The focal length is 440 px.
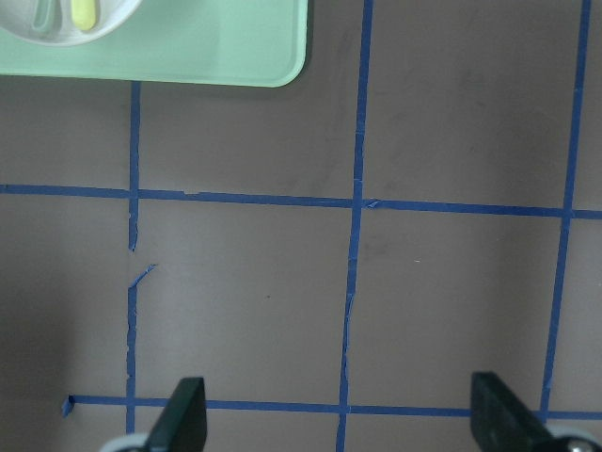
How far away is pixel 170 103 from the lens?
461 millimetres

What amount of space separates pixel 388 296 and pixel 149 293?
26.8 cm

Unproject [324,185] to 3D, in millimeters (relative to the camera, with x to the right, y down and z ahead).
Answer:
(25, -46, 477)

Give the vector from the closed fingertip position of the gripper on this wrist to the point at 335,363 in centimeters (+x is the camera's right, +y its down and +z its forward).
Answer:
(2.6, 9.9, 34.1)

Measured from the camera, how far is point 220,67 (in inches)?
18.06

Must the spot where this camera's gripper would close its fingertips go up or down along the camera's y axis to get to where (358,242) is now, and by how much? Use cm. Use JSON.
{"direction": "up", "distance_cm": 4.1}

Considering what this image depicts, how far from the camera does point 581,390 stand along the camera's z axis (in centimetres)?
51.4

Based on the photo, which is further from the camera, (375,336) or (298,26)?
(375,336)

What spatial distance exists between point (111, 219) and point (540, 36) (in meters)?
0.501

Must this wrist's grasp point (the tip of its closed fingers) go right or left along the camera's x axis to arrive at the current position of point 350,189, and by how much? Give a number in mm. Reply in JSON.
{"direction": "right", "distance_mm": 41}

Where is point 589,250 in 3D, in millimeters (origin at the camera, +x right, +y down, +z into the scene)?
(326, 26, 494)

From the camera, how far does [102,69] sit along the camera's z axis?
1.493 feet

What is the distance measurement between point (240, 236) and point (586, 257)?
39.2 centimetres

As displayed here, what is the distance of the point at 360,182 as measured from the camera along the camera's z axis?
0.478 m

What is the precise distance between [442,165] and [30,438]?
56.2 centimetres

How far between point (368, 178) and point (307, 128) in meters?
0.086

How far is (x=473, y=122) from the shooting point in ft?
1.554

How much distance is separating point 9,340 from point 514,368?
576 millimetres

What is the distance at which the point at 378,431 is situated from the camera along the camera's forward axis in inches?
20.19

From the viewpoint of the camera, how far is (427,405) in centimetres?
51.1

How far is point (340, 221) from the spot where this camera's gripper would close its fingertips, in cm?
33.0

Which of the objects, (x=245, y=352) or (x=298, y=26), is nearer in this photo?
(x=298, y=26)

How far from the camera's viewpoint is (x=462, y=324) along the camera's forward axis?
0.500 meters

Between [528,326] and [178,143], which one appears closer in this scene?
[178,143]

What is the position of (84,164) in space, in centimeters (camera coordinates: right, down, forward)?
(-23.3, -6.8, 46.6)
